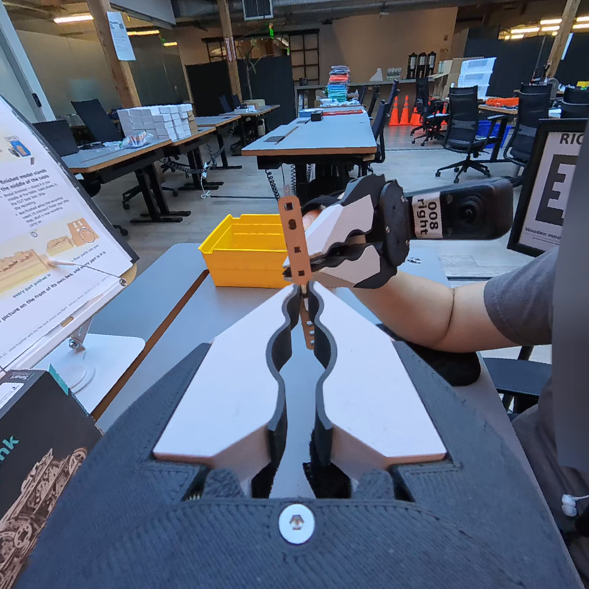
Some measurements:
range offset point 180,109 behind the stand seen at 83,364: 269 cm
camera proximity the table seen at 179,303 vs point 348,188: Point 348,188
farther from viewpoint point 66,32 vs point 189,516: Point 66,32
nearer of point 62,418 and point 303,116: Point 62,418
line length the table seen at 179,303 to the stand seen at 83,364: 22 cm
